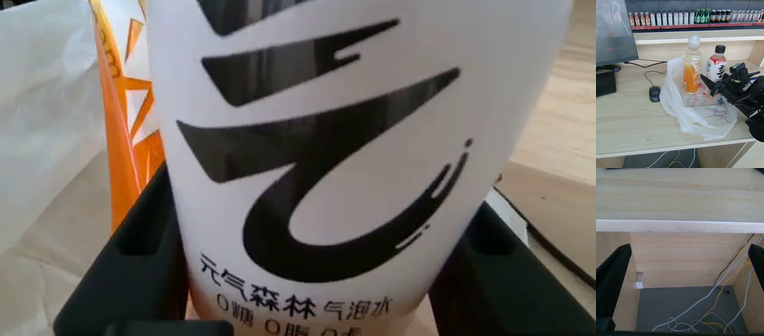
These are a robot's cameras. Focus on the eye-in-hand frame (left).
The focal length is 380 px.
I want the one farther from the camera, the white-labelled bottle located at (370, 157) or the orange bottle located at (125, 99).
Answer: the orange bottle
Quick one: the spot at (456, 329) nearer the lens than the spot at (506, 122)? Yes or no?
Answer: no
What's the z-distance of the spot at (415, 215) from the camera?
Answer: 0.063 meters
